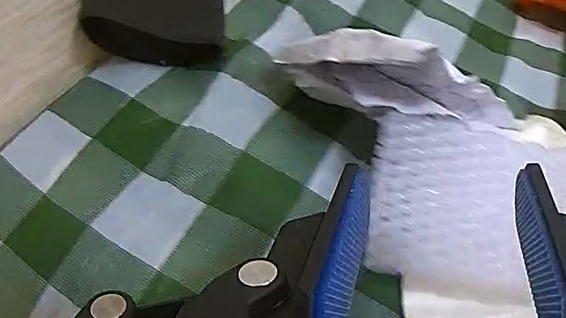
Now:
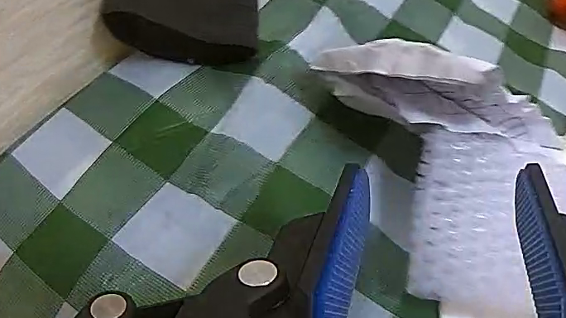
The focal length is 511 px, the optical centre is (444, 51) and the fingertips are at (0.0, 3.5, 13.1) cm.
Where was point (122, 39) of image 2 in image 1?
[99, 44]
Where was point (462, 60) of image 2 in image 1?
[406, 42]
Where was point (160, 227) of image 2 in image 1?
[136, 213]
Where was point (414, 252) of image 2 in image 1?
[370, 228]
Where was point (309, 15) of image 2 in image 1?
[274, 15]
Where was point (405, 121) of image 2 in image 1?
[359, 106]
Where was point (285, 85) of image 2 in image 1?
[251, 80]
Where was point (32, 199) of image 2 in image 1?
[19, 193]
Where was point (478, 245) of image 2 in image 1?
[430, 219]
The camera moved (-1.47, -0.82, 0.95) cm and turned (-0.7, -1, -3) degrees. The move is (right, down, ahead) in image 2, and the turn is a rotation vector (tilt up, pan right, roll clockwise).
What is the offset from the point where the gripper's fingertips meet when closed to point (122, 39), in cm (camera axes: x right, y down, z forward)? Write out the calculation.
Match in image 1: (99, 44)
Lens distortion: too large to triangulate
Depth by eye ≈ 17.0 cm
Right of the camera ≈ -12.6 cm
Down from the camera ≈ -0.5 cm
Offset = (right, down, depth) − fingertips = (-12.6, -0.5, 17.0) − (0.0, 3.5, 13.1) = (-12.6, -4.0, 3.9) cm
Would the fingertips close on that exact spot? no
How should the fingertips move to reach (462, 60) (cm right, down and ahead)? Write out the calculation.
Match in image 1: (406, 42)
Lens distortion: small
Without the rotation = (406, 42) rotated by (0.7, 1, 3) degrees = (416, 34)
Parallax in x = 416 − 462 = -46 px
Pixels from centre = 416 − 444 = -28 px
Depth = (focal length × move right − pixels from centre × move ahead) ÷ parallax = (511 × (-1.47) − (-28) × 0.95) ÷ (-46) = (-751.17 − (-26.6)) ÷ (-46) = -724.57 ÷ (-46) = 15.8 cm
Right of the camera = (x − centre x) × depth ÷ focal length = (462 − 444) × 15.8 ÷ 511 = 0.6 cm
Down from the camera = (y − centre y) × depth ÷ focal length = (60 − 51) × 15.8 ÷ 511 = 0.3 cm
Offset = (right, down, depth) − fingertips = (0.6, 0.3, 15.8) − (0.0, 3.5, 13.1) = (0.6, -3.2, 2.7) cm
Would the fingertips close on that exact spot? no
